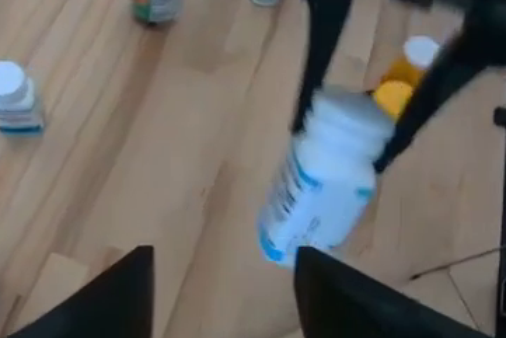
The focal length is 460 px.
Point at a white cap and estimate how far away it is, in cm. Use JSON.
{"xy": [4, 77], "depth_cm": 43.0}
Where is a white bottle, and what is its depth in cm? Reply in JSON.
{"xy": [324, 183], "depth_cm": 21.2}
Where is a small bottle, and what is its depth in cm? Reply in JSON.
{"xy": [150, 4], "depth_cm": 53.5}
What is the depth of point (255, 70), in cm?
57.0
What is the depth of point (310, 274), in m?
0.095
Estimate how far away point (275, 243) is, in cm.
23.9
